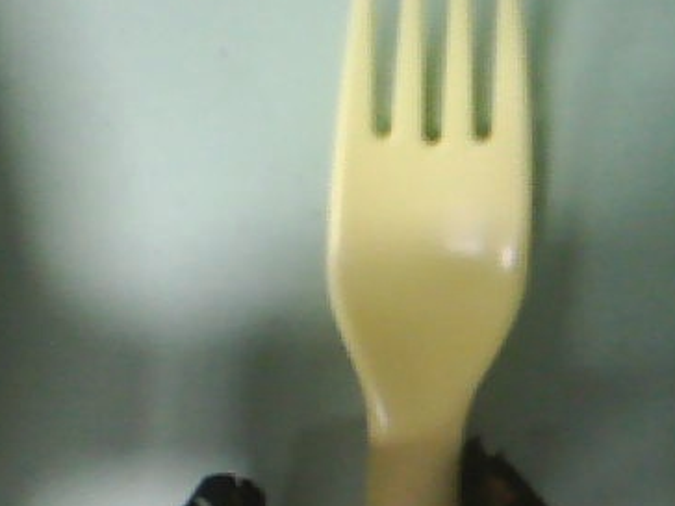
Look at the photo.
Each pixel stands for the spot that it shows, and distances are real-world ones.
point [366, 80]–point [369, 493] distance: 51mm
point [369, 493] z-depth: 114mm
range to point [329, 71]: 115mm
